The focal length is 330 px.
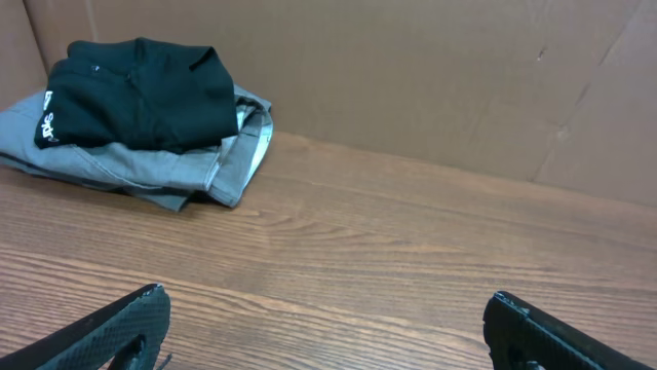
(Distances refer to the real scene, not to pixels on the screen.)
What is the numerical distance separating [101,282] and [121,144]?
15.4cm

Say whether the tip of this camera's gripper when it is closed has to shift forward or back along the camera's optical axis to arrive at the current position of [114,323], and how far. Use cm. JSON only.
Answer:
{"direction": "back", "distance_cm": 2.3}

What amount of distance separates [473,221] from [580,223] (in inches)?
7.81

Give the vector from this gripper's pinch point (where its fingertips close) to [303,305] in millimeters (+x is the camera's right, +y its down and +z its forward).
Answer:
(-22, 72, 200)

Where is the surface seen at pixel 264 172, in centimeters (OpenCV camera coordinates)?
(-9.4, -2.0, 48.1)

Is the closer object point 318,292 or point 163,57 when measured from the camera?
point 318,292

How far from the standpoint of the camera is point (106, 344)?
0.07 meters

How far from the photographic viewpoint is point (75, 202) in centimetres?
35.4

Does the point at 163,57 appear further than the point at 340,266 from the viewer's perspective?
Yes

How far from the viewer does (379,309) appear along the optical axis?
0.31 metres

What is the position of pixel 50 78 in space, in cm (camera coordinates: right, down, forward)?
(-31.3, -12.1, 37.0)

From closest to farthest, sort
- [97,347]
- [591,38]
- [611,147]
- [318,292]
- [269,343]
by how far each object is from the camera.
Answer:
[97,347], [269,343], [318,292], [591,38], [611,147]

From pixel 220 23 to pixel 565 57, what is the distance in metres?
0.55

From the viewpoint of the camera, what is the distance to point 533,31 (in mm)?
499

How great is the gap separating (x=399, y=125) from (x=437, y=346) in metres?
0.40

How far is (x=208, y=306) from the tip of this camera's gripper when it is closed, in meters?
0.22

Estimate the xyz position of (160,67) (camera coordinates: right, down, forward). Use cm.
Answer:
(-20.9, -14.7, 41.0)

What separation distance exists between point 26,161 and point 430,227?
46.2 cm

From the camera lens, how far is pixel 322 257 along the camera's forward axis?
1.158 feet

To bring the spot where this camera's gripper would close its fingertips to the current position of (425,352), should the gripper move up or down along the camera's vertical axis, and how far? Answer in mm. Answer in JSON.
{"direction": "down", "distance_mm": 105}

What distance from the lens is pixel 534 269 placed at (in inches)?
15.68

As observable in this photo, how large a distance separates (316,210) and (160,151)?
0.627 feet

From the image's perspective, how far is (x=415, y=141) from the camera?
23.87 inches

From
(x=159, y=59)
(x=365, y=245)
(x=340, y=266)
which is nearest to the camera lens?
(x=340, y=266)

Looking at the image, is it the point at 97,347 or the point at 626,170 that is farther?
the point at 626,170

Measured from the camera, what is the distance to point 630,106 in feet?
1.79

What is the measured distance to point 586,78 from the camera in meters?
0.53
